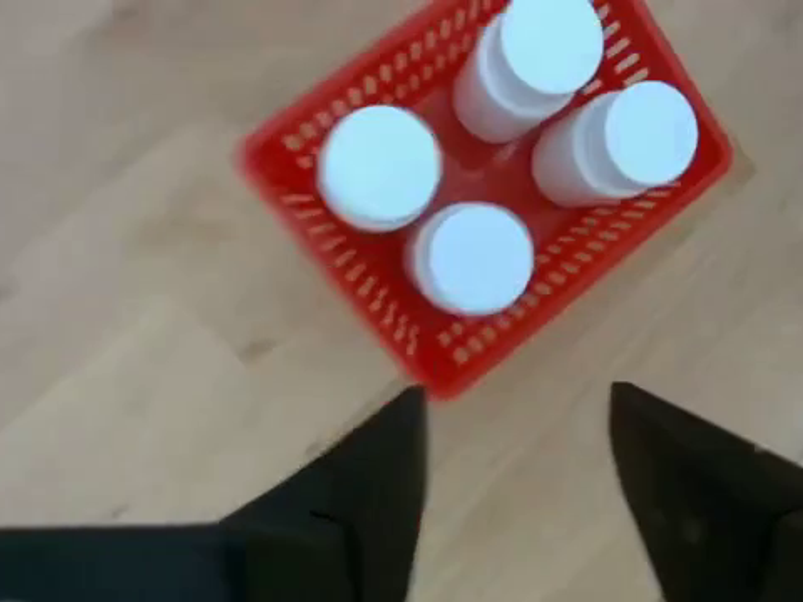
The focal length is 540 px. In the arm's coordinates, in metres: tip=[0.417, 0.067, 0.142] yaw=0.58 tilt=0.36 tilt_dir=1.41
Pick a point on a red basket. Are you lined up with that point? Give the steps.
Red basket: pixel (301, 218)
Where the gripper would land: (428, 337)
Offset right in the picture ~ -0.044 m
Offset up in the picture ~ 0.043 m
Picture right, in the arm's axes = (cos(yaw), sin(yaw)) = (cos(0.58), sin(0.58)) = (0.836, 0.548)
Picture up, in the arm's axes = (-sin(yaw), cos(yaw)) = (-0.548, 0.836)
Move = offset right * picture right + offset up * picture up = -0.044 * (0.836, 0.548) + 0.043 * (-0.548, 0.836) = (-0.060, 0.012) m
Target = tip + move = (0.417, 0.067) + (-0.060, 0.012) = (0.357, 0.079) m
Length of the move = sqrt((-0.060)**2 + 0.012**2) = 0.061 m
Lined up (within 0.02 m)? 0.061 >= 0.02, so no
